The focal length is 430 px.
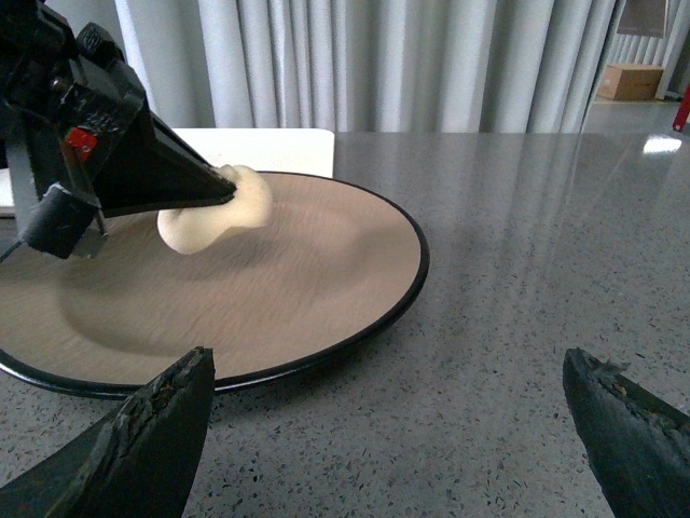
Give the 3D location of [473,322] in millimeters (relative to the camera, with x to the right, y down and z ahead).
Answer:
(76, 34, 255)

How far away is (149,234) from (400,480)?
0.21 metres

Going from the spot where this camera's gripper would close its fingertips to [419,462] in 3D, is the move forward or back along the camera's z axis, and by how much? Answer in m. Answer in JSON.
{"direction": "forward", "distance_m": 0.074}

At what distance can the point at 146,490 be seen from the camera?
0.240 feet

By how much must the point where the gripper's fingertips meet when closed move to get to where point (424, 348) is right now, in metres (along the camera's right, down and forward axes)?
(0.035, 0.023, 0.134)

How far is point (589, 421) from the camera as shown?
0.09m

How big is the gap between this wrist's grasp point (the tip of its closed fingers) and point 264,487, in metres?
0.10

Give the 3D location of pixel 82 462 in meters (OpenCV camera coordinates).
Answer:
(-0.040, 0.030, 0.064)

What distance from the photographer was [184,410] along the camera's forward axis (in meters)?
0.08

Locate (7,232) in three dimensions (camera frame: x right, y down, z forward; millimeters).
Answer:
(-280, -26, 351)

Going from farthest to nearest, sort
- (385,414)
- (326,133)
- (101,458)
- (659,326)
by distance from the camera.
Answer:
(326,133)
(659,326)
(385,414)
(101,458)

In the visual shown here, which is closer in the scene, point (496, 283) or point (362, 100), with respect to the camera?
point (496, 283)

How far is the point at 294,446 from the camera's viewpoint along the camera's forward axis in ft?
0.59

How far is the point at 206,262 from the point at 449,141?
1.464 feet

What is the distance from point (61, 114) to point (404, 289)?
0.487ft

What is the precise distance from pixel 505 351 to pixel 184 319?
17.6cm

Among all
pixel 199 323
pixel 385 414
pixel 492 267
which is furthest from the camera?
pixel 492 267

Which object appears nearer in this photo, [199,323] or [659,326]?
[199,323]

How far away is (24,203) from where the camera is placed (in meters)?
0.13

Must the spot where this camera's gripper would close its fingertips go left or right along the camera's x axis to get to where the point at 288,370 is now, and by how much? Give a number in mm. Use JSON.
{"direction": "left", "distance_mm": 28}

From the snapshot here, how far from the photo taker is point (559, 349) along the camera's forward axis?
0.771 feet

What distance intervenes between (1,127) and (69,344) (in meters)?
0.09

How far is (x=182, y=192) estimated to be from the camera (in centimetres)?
21.0

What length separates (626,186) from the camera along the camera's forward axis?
462mm

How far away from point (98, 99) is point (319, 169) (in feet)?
1.16

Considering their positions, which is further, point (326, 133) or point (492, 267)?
point (326, 133)

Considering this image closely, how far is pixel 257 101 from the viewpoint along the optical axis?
62.7 centimetres
